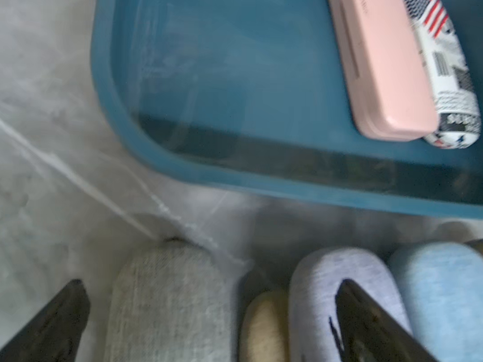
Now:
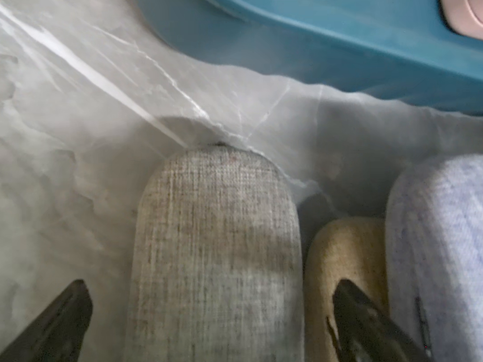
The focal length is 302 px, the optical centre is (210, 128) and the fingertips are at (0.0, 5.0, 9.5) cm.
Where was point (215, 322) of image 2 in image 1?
out of view
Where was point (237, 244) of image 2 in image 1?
[180, 317]
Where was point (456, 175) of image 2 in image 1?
[329, 265]
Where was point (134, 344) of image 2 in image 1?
out of view
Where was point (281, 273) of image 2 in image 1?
[212, 338]
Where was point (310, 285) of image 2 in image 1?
[243, 345]
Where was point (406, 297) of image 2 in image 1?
[297, 354]
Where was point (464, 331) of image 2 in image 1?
out of view
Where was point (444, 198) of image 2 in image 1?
[317, 283]
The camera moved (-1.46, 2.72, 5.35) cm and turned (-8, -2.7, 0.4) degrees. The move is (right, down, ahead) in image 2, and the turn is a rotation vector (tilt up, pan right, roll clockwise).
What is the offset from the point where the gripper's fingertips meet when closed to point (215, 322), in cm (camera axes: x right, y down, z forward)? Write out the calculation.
Same point in image 1: out of view, so can't triangulate
Depth: about 8.9 cm
Right of the camera: about 0.2 cm
Down from the camera: about 5.4 cm
From the fingertips = (right, down, depth) - fingertips = (0.2, 5.4, 8.9) - (0.0, 5.0, 9.5) = (0.2, 0.4, -0.6) cm
Would closing now pinch that exact spot? yes
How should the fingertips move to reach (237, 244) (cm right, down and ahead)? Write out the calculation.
Same point in image 1: (180, 317)
Lens distortion: small
With the camera's turn undone = (180, 317) rotated by (8, 2.7, -0.4) degrees = (197, 262)
Shift in x = 197 - 237 = -40 px
Pixels from centre = 197 - 210 = -13 px
Depth = (focal length * move right - pixels from centre * move ahead) / shift = (302 * (-1.46) - (-13) * 5.35) / (-40) = (-440.92 - (-69.55)) / (-40) = -371.37 / (-40) = 9.3 cm
Right of the camera: about 0.8 cm
Down from the camera: about 3.4 cm
From the fingertips = (right, down, depth) - fingertips = (0.8, 3.4, 9.3) - (0.0, 5.0, 9.5) = (0.8, -1.6, -0.2) cm
Would closing now pinch that exact spot? maybe
